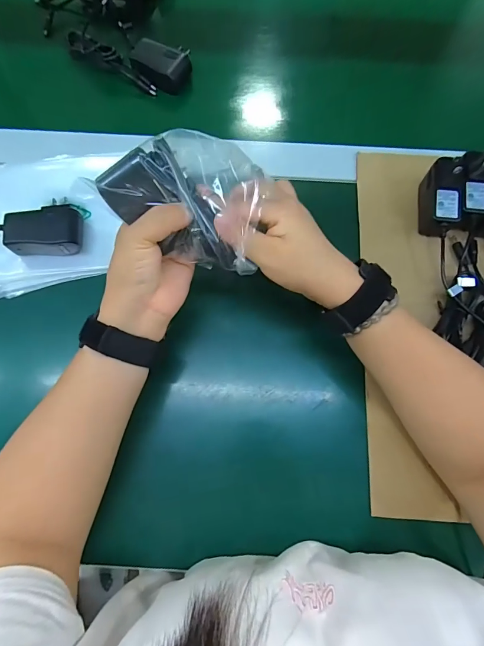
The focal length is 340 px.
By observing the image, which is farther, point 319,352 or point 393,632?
point 319,352

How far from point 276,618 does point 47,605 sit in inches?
5.13

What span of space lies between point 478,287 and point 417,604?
0.293m

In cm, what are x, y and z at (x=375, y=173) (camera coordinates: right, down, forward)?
(15.3, -17.0, 39.4)

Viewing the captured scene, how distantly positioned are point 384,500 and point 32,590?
282mm

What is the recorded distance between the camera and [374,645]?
0.174 metres

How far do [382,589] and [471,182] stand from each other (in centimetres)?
36.9

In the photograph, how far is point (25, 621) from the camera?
0.598 feet

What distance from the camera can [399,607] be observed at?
0.597 feet

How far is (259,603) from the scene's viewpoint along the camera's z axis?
18.9 centimetres

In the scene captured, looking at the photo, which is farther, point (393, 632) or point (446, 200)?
point (446, 200)

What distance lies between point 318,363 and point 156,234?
0.713 ft

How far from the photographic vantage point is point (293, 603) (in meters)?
0.202

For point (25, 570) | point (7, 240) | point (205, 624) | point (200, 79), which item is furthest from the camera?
point (200, 79)

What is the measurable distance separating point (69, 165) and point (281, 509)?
0.433m

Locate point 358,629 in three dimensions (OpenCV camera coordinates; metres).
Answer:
(0.062, 0.163, 0.183)

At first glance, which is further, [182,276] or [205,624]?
[182,276]

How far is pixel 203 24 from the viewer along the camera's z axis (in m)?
1.496

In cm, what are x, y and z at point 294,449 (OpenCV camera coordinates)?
(5.6, 13.4, 36.3)

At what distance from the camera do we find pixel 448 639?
16.2 centimetres

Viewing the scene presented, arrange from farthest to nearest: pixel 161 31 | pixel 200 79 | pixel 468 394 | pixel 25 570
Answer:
pixel 200 79, pixel 161 31, pixel 468 394, pixel 25 570

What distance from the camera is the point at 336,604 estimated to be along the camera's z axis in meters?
0.202

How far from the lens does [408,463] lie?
12.67 inches
